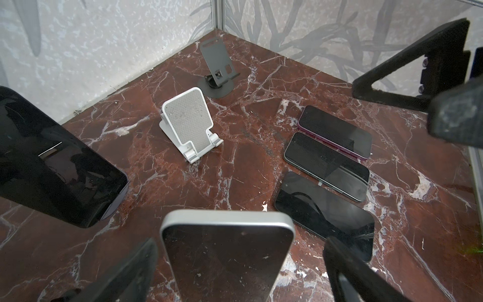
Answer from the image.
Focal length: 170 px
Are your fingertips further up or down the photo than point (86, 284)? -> up
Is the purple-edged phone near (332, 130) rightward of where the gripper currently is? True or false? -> true
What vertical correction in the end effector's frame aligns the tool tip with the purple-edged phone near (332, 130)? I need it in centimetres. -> down 3.5 centimetres
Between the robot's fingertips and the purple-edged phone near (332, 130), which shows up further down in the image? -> the robot's fingertips
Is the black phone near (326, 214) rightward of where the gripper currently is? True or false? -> true
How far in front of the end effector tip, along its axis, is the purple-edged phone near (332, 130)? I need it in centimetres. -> approx. 26.6 centimetres
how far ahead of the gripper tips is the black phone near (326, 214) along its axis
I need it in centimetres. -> approx. 12.8 centimetres
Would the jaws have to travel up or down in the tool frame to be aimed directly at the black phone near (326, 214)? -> down
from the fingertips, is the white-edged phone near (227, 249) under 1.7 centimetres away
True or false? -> true
